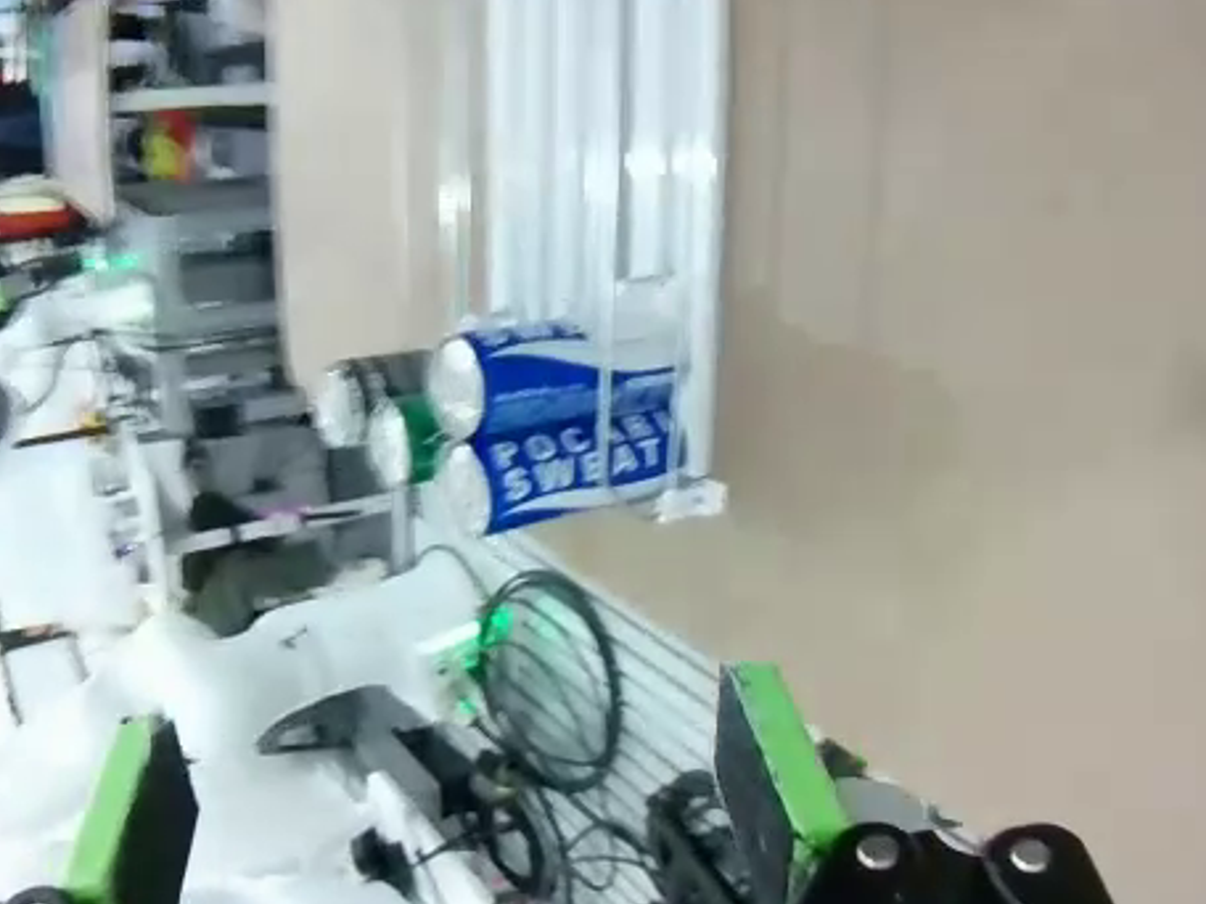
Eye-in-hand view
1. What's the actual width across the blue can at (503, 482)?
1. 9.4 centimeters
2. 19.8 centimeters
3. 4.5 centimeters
3
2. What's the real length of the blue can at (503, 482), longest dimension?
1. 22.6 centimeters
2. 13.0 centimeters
2
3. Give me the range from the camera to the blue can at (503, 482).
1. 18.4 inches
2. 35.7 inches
1
